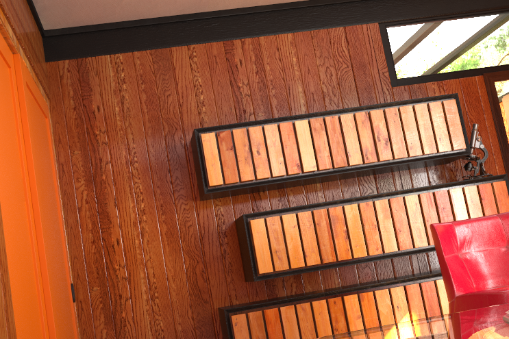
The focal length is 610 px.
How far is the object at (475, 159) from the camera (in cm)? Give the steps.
Endpoints: (473, 124), (478, 177)
Physical size ≈ 33.2 cm
Apparent size = √((478 - 473)² + (177 - 124)²) = 53 px
Depth = focal length × physical size / apparent size = 610 × 33.2 / 53 = 382.1 cm
